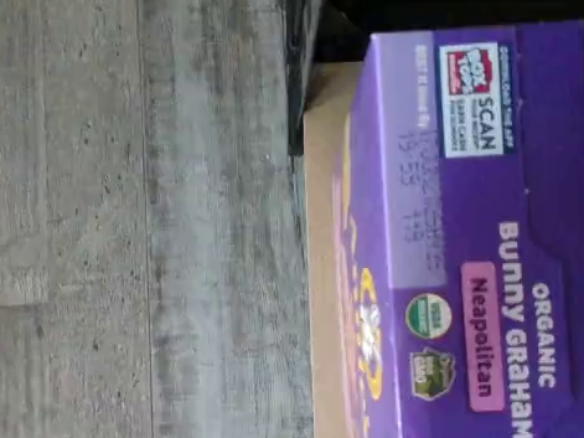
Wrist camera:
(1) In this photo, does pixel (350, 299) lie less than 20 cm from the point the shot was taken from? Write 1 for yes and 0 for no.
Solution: 0
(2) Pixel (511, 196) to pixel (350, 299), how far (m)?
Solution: 0.098 m.
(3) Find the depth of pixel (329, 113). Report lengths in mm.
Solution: 371 mm.
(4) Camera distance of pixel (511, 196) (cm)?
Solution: 16.3 cm.
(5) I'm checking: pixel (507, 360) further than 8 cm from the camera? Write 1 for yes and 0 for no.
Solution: 1
